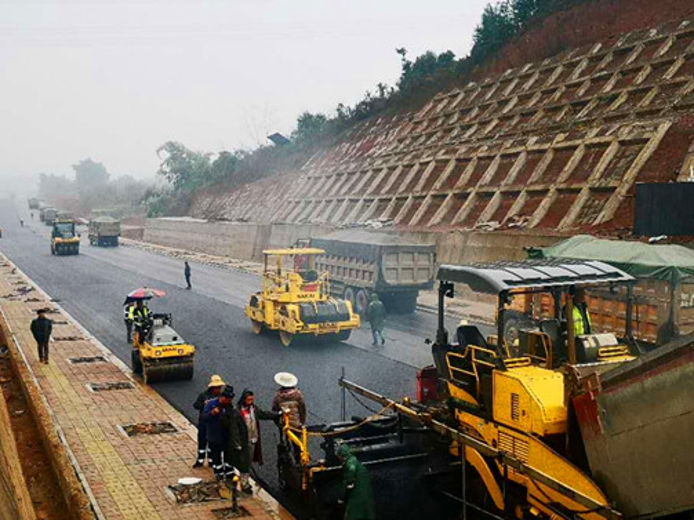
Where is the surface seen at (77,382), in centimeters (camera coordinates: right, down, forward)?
(-587, 269, 1694)

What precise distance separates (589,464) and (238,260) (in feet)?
152

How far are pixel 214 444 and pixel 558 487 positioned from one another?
517 cm

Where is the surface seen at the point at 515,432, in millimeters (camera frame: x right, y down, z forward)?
(1859, 1904, 8355)

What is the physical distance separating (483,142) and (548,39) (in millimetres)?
13225

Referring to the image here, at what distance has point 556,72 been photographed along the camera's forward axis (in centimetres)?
4467

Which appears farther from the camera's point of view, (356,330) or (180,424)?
(356,330)

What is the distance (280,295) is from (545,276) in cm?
1410

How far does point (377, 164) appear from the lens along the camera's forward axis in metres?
50.5

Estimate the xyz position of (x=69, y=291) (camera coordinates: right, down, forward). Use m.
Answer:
(-12.00, 1.40, 33.82)

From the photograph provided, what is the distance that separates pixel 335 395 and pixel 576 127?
24584 mm

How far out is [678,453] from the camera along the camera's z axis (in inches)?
251

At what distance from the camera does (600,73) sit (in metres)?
40.3

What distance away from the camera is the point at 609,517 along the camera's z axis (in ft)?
23.1

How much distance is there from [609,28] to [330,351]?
33.9m

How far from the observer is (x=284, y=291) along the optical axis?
2253 cm

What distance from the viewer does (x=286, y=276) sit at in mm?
22959

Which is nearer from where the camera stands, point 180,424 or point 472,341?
point 472,341

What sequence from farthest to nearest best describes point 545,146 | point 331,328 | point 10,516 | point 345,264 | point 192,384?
point 545,146
point 345,264
point 331,328
point 192,384
point 10,516

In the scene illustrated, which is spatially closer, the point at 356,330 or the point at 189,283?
the point at 356,330

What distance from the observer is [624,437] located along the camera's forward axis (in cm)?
693

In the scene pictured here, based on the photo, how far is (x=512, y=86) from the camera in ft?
157

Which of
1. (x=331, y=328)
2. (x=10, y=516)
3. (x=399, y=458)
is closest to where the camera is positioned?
(x=10, y=516)
